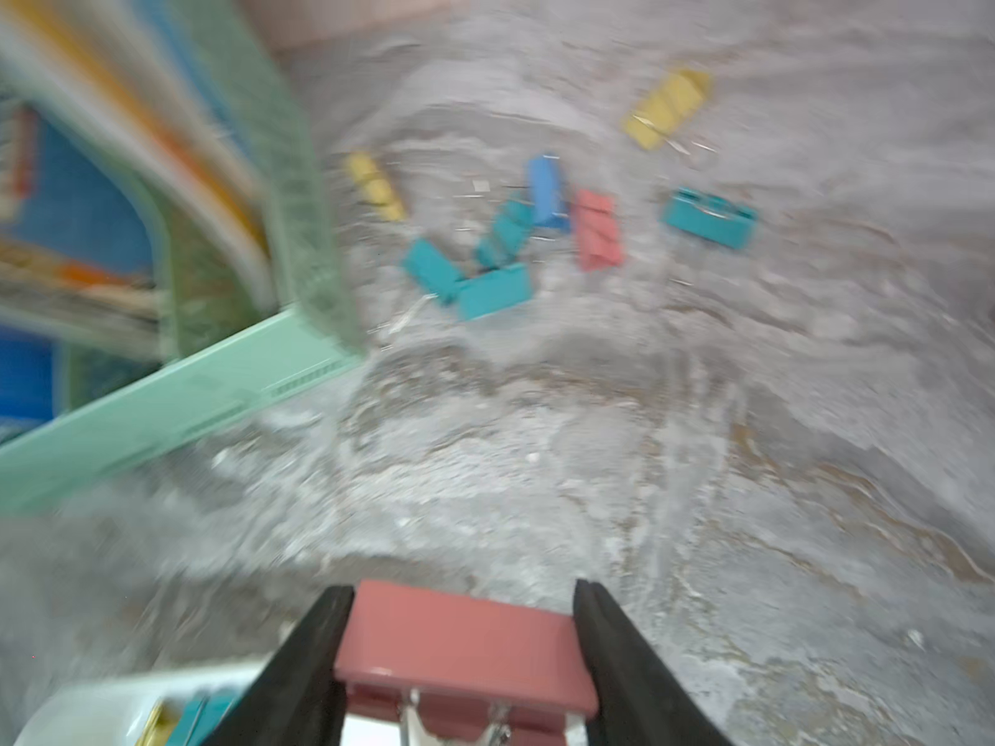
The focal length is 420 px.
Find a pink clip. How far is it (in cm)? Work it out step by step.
Pixel: (596, 226)
Endpoints: (590, 191), (603, 267)
Span in the image = √((603 − 590)² + (267 − 191)²) = 77 px
Real span ≈ 5.5 cm
Depth = focal length × real span / span in the image = 420 × 5.5 / 77 = 30.0 cm
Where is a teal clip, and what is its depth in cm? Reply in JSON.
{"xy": [699, 213], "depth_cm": 27.0}
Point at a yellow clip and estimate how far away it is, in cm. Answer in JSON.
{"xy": [683, 91], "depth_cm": 26.2}
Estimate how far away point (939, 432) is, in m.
0.223
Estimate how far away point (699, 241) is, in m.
0.280
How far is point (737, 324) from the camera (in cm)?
26.0
